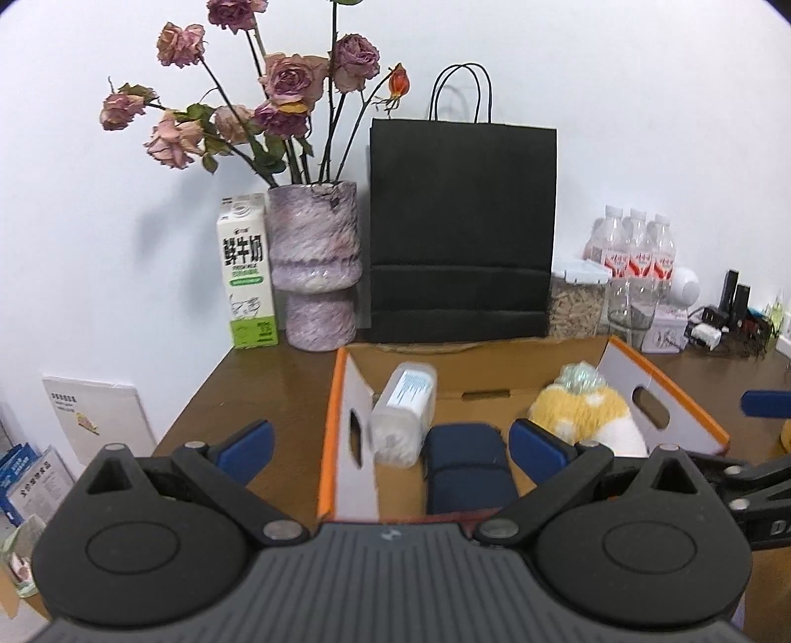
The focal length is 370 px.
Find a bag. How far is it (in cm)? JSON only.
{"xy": [462, 197], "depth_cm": 45.8}
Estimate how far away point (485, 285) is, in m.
0.498
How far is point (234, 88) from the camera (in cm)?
48.1
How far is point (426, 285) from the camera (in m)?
0.500
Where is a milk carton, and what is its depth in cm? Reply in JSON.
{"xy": [240, 224], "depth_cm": 48.2}
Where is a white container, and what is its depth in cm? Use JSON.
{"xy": [402, 416], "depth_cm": 29.4}
